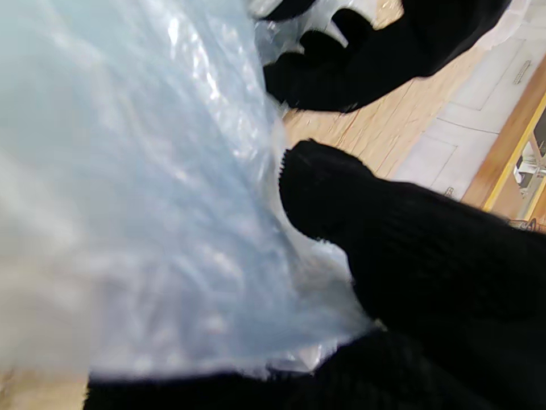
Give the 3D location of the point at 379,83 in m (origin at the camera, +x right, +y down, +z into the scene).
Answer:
(0.049, -0.057, 0.144)

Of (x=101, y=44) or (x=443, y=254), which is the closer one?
(x=443, y=254)

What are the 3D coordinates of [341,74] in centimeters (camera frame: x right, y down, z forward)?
(3.3, -6.3, 15.1)

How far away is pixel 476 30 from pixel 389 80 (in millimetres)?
36

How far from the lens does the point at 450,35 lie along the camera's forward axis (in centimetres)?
12.2

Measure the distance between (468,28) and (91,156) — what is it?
0.579ft

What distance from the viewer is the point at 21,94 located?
0.428 feet

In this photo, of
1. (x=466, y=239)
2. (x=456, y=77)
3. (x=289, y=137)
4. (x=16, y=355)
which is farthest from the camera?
(x=456, y=77)

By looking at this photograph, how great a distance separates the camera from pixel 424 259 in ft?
0.200

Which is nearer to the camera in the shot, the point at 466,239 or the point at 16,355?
the point at 466,239

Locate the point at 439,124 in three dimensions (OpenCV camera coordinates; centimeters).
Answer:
(31.9, -15.5, 59.5)

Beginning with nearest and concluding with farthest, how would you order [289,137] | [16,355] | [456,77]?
[16,355], [289,137], [456,77]

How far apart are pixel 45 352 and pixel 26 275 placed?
0.167 ft

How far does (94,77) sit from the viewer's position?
14.6cm

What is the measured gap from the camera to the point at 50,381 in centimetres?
18.1

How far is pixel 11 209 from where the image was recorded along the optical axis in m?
0.143

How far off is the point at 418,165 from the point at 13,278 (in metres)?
0.567

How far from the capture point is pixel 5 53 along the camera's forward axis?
0.401ft

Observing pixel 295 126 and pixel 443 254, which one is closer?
pixel 443 254

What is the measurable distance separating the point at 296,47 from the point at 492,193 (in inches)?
17.41

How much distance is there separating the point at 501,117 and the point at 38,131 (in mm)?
701

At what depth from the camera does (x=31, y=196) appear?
145 millimetres

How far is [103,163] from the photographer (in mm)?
161
